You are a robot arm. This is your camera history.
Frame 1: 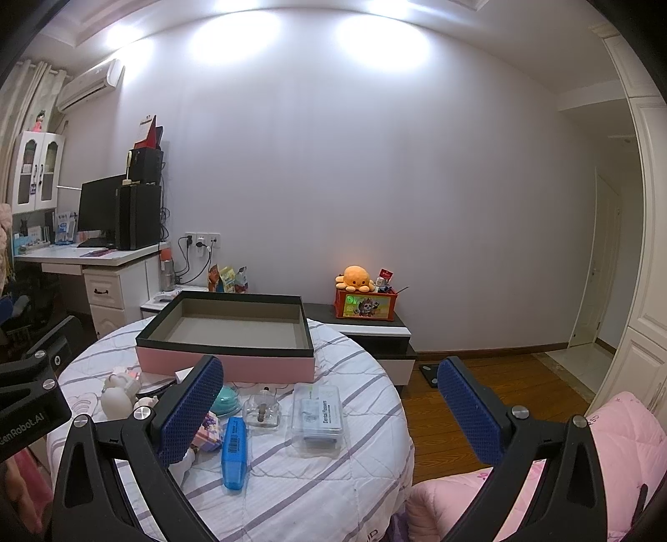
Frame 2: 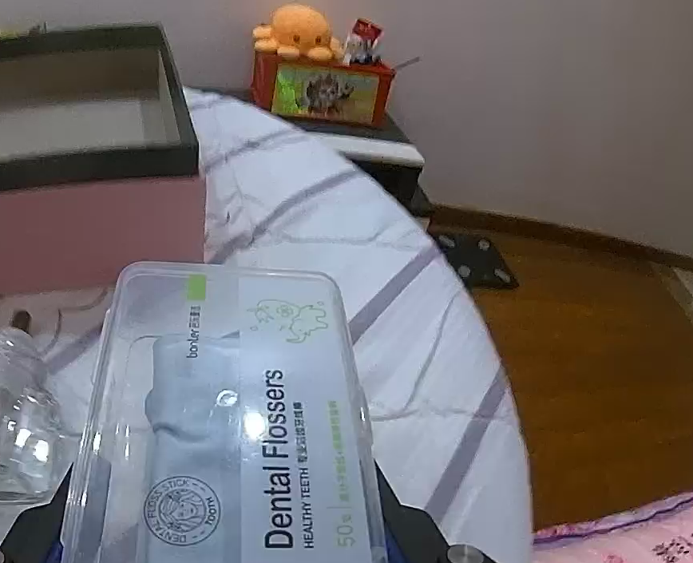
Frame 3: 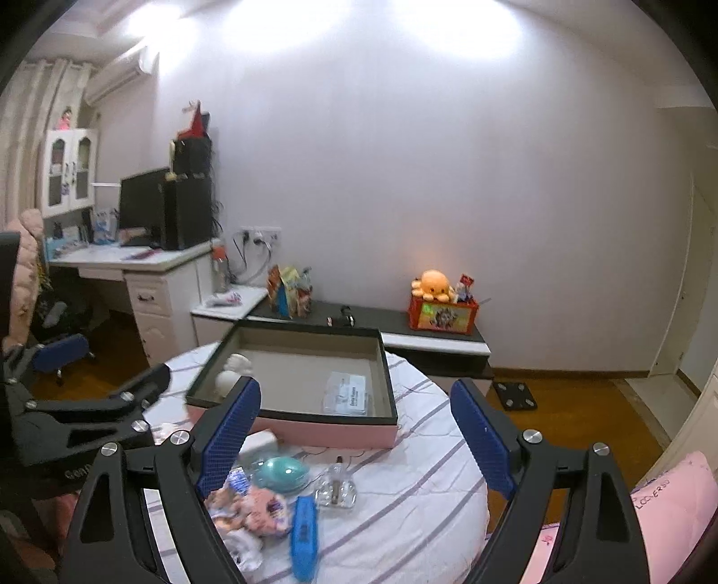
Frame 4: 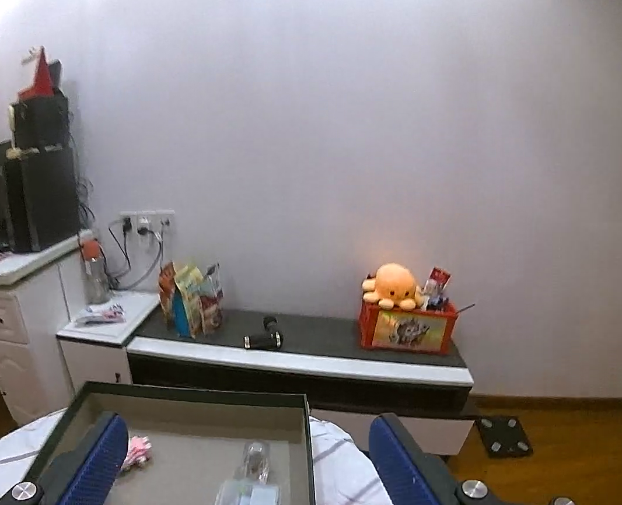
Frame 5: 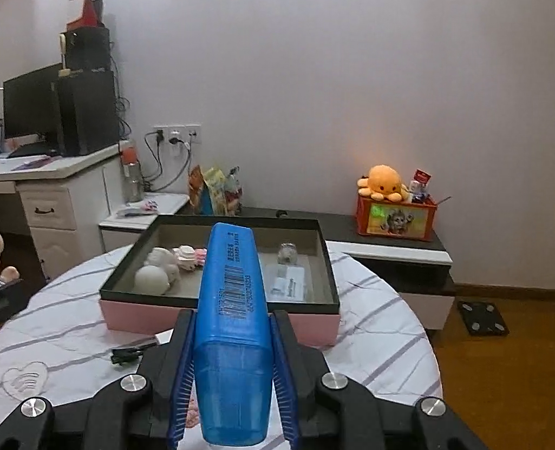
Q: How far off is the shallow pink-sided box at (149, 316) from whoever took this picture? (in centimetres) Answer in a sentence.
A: The camera sees the shallow pink-sided box at (149, 316) at a depth of 35.0 cm.
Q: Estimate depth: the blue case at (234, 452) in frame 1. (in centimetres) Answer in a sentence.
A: The camera sees the blue case at (234, 452) in frame 1 at a depth of 20.8 cm.
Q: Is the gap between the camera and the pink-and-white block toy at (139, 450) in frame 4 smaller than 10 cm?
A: nope
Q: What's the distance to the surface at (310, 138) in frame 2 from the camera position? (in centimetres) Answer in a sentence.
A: From where the picture was taken, the surface at (310, 138) in frame 2 is about 31.8 cm away.
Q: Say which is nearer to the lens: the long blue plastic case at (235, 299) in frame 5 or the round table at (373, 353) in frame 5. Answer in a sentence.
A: For the long blue plastic case at (235, 299) in frame 5 versus the round table at (373, 353) in frame 5, closer to the camera is the long blue plastic case.
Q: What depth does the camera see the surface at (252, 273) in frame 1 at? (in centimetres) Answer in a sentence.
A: The distance from the camera to the surface at (252, 273) in frame 1 is 149.6 cm.
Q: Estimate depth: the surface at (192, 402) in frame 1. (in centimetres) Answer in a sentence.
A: From where the picture was taken, the surface at (192, 402) in frame 1 is about 7.7 cm away.
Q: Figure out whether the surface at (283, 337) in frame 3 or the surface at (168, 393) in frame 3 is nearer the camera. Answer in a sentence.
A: Of the surface at (168, 393) in frame 3 and the surface at (283, 337) in frame 3, the lower depth value goes to the surface at (168, 393) in frame 3.
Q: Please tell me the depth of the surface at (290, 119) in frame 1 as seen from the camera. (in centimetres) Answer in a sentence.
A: In camera coordinates, the surface at (290, 119) in frame 1 has a depth of 126.2 cm.
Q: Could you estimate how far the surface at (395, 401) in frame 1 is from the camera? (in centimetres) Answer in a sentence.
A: The surface at (395, 401) in frame 1 is at a depth of 33.6 cm.
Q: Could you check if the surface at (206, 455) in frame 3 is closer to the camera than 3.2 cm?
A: nope
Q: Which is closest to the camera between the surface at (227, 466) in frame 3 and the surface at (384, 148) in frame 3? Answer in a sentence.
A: When the surface at (227, 466) in frame 3 and the surface at (384, 148) in frame 3 are compared by distance to the camera, the closer is the surface at (227, 466) in frame 3.
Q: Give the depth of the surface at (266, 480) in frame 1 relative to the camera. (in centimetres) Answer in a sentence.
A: By my estimate, the surface at (266, 480) in frame 1 is 19.1 cm from the camera.
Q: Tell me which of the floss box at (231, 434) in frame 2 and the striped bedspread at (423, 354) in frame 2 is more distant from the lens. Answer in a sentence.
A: Between the floss box at (231, 434) in frame 2 and the striped bedspread at (423, 354) in frame 2, the one lying at greater depth is the striped bedspread.
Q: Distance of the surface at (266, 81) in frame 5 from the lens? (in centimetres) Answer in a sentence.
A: The distance from the camera to the surface at (266, 81) in frame 5 is 134.7 cm.
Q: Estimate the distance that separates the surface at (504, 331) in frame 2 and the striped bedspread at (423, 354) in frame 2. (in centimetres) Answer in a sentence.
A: Measured in 3D, the distance from the surface at (504, 331) in frame 2 to the striped bedspread at (423, 354) in frame 2 is 126.4 cm.
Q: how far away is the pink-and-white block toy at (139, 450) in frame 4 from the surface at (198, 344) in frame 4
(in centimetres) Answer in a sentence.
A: The surface at (198, 344) in frame 4 and the pink-and-white block toy at (139, 450) in frame 4 are 83.1 cm apart.
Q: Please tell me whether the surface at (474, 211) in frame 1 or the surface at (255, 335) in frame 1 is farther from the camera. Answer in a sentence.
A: Of the surface at (474, 211) in frame 1 and the surface at (255, 335) in frame 1, the one with the larger depth is the surface at (474, 211) in frame 1.
